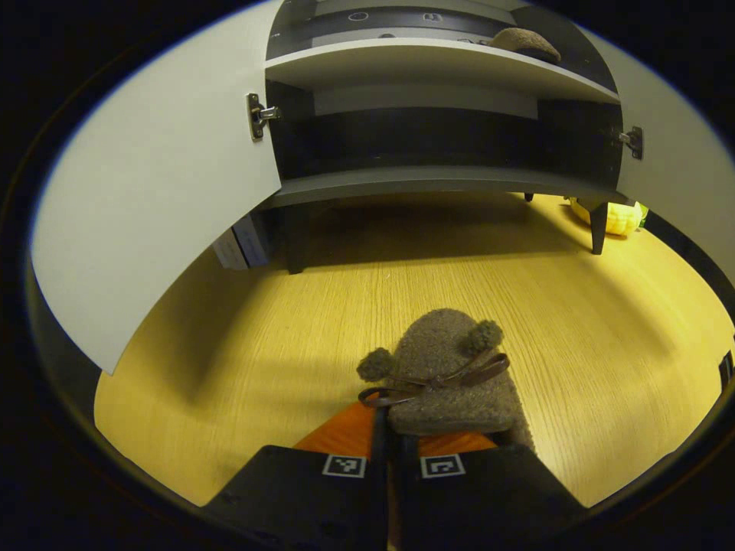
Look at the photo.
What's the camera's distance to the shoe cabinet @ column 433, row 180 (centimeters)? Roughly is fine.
23 centimeters
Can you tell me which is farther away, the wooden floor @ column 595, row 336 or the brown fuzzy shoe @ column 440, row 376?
The wooden floor
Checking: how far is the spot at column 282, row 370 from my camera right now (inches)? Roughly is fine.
8 inches
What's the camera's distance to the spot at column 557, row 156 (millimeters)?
303 millimeters
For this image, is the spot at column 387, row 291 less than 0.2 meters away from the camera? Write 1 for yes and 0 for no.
0
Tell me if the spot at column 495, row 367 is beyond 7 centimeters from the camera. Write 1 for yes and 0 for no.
1
